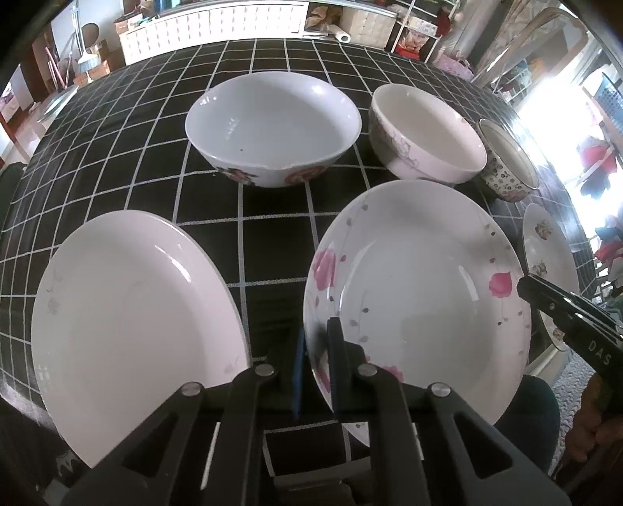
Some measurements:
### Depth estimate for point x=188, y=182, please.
~16.2 centimetres.

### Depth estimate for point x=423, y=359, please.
~14.0 centimetres.

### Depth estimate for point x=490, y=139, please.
~19.5 centimetres.

